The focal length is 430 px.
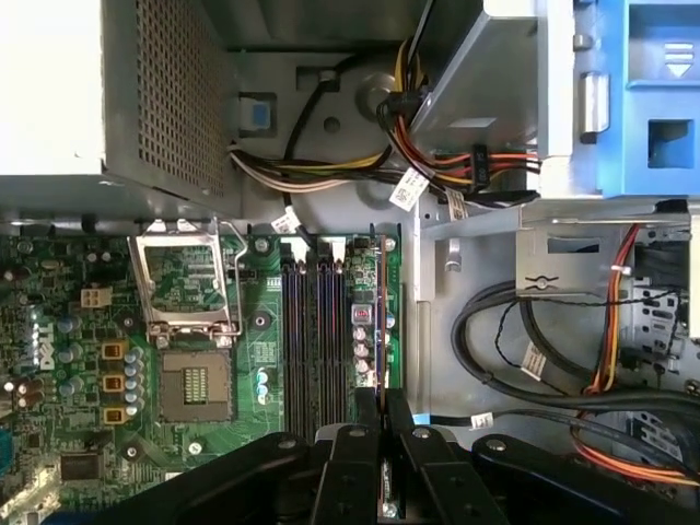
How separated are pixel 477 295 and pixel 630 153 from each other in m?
0.17

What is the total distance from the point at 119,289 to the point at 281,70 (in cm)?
15.7

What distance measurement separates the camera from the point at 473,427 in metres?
0.25

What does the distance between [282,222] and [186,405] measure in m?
0.12

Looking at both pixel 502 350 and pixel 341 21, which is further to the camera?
pixel 502 350

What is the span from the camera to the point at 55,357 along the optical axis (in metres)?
0.24

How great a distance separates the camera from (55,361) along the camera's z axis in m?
0.24

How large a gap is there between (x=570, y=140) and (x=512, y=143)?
13.6cm

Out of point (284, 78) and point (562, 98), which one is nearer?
point (562, 98)

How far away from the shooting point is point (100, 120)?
10.2 cm

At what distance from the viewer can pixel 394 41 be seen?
23.7 cm

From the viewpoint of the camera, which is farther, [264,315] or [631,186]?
[264,315]

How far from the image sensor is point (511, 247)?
0.26m

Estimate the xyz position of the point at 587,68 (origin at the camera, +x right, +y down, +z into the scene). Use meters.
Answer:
(0.057, -0.048, 0.102)

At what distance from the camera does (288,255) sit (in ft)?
0.76

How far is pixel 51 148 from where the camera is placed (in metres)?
0.10

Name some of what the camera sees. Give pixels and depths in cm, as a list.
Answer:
- processor socket (195, 377): 24.5 cm

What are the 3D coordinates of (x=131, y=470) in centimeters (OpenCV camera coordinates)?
(-12.6, 11.7, 24.7)
